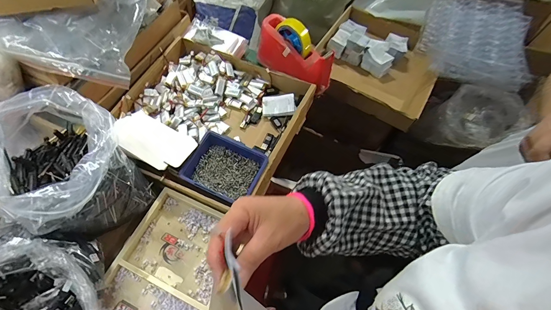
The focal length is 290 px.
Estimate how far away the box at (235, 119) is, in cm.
64.2
